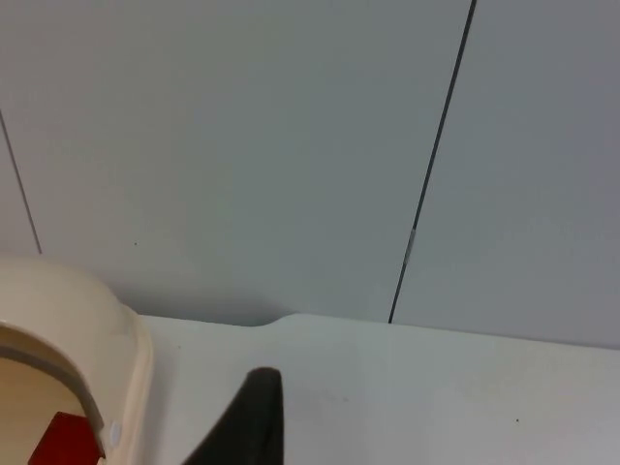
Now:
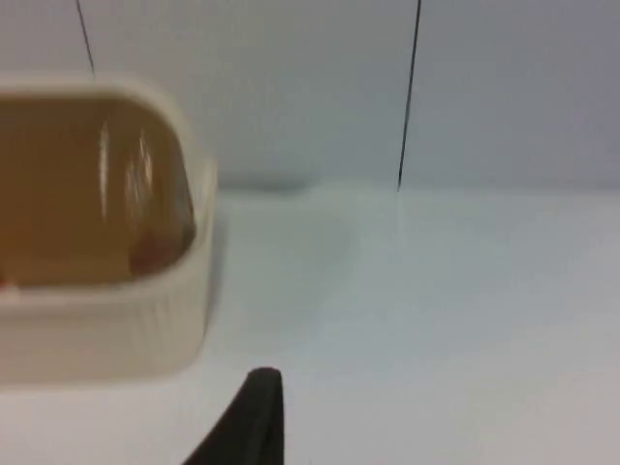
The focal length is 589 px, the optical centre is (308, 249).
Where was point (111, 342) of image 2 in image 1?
out of view
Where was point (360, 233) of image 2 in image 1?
[338, 396]
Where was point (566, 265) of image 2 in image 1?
out of view
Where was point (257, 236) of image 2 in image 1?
[208, 392]
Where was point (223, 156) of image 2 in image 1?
[178, 272]
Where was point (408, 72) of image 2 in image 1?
[412, 209]
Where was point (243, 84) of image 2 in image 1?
[206, 202]
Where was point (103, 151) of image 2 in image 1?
out of view
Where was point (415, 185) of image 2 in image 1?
[408, 321]
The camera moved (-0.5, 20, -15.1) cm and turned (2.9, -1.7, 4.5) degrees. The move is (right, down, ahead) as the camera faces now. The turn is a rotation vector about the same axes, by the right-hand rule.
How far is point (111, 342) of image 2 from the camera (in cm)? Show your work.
Match in image 1: out of view, so can't triangulate
Estimated depth ≈ 50.1 cm
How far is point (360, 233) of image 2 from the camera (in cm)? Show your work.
Match in image 1: (338, 396)
Lens distortion: small
Without the rotation = (338, 396) rotated by (-2.9, 1.7, -4.5) degrees = (369, 425)
Parallax in y = 425 - 233 = 192 px
Pixels from centre = 425 - 249 = 176 px
Depth = (focal length * move down - pixels from centre * move ahead) / parallax = (589 * 20 - 176 * (-15.1)) / 192 = (11780 - (-2657.6)) / 192 = 14437.6 / 192 = 75.2 cm
